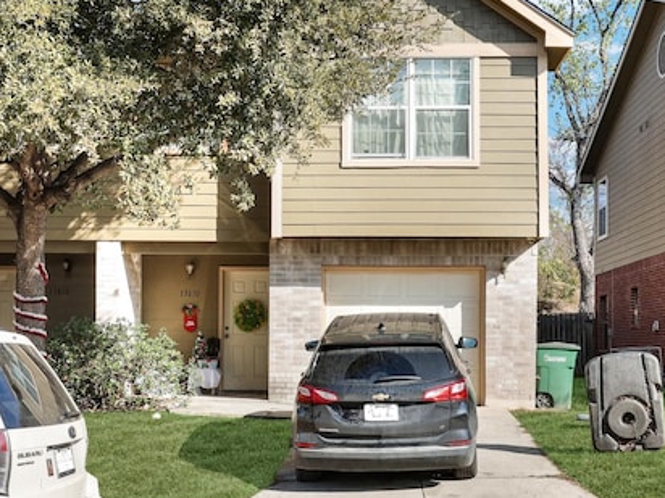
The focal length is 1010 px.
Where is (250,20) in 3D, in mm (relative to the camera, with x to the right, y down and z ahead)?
(-835, -2347, 10345)

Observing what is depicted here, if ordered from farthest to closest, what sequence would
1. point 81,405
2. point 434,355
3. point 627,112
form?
point 627,112, point 81,405, point 434,355

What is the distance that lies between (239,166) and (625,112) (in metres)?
14.6

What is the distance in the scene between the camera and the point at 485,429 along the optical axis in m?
13.1

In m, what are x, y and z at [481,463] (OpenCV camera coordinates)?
(1.55, 2.23, 10.63)

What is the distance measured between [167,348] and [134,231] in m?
2.18

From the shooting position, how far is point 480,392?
15450 millimetres

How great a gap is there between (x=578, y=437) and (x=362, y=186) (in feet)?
17.0

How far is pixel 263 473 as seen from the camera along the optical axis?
1009cm

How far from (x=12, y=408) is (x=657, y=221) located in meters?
18.1

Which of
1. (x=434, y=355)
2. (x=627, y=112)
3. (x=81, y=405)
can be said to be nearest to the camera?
(x=434, y=355)

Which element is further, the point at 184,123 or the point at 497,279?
the point at 497,279

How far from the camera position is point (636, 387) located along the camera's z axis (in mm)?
10534

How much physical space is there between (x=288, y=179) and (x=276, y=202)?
0.41 metres

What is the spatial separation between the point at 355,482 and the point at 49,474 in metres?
4.84

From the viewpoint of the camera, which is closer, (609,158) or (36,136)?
(36,136)

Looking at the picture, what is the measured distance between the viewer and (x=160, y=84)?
35.4 ft

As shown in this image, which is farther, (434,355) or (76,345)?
(76,345)

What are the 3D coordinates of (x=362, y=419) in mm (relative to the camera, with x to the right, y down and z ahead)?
(266, 1529, 9101)

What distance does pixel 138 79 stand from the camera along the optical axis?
1023cm

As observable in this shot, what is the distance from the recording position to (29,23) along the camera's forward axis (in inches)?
404

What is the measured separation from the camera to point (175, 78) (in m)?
11.0

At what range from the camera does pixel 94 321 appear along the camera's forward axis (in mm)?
15931
